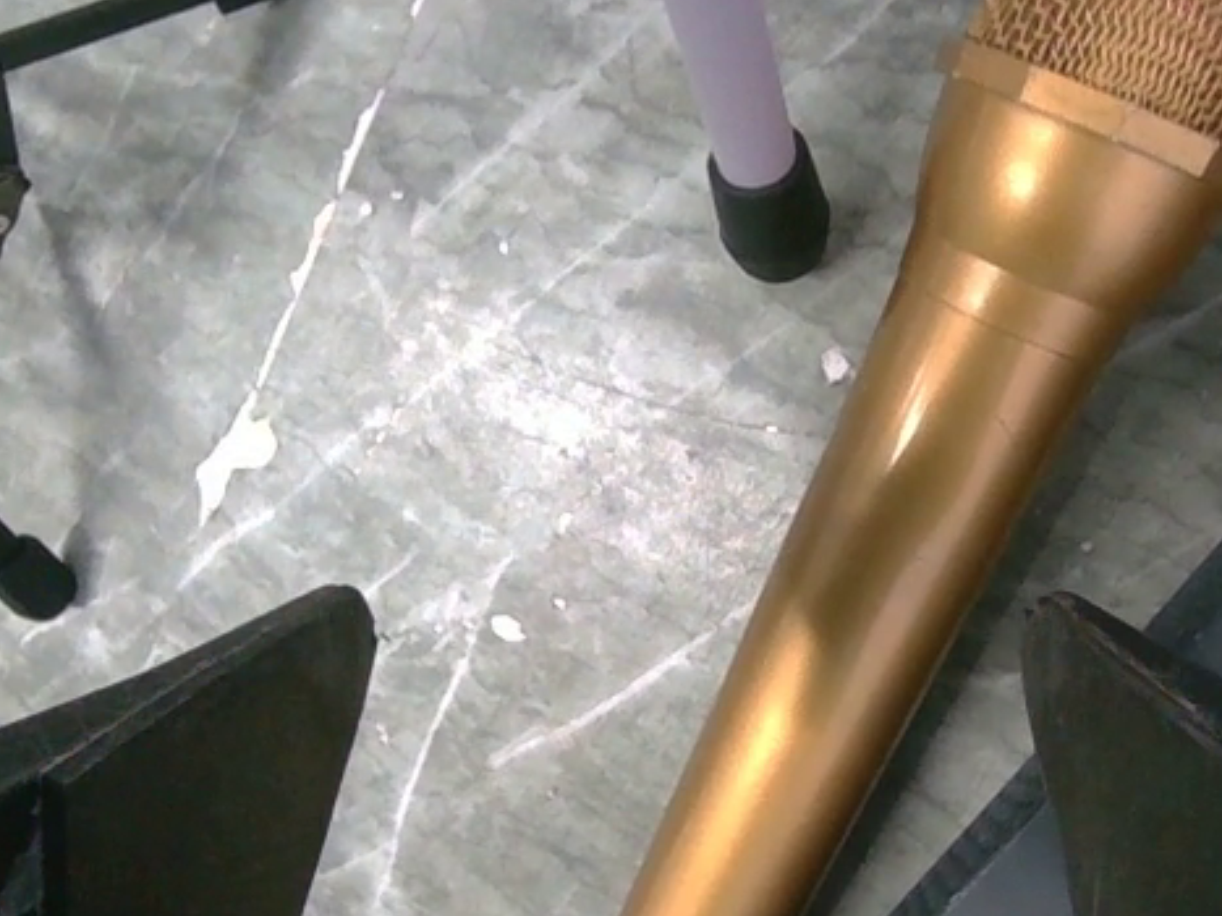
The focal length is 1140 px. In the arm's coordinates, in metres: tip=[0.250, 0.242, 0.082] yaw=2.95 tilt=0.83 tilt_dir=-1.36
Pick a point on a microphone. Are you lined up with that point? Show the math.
Microphone: pixel (1121, 58)
Where the gripper would land if it went straight down: (802, 555)
Gap right in the picture ~ 0.048 m
Gap up in the picture ~ 0.071 m
Picture right, in the arm's axes = (cos(yaw), sin(yaw)) = (cos(2.95), sin(2.95)) = (-0.982, 0.190)
Picture up, in the arm's axes = (-sin(yaw), cos(yaw)) = (-0.190, -0.982)
Move = gap right * picture right + gap up * picture up = 0.048 * (-0.982, 0.190) + 0.071 * (-0.190, -0.982) = (-0.061, -0.061) m
Goal = tip + move = (0.250, 0.242) + (-0.061, -0.061) = (0.189, 0.181) m
Length of the move = sqrt((-0.061)**2 + (-0.061)**2) = 0.086 m
Lined up (within 0.02 m)? 0.086 >= 0.02, so no
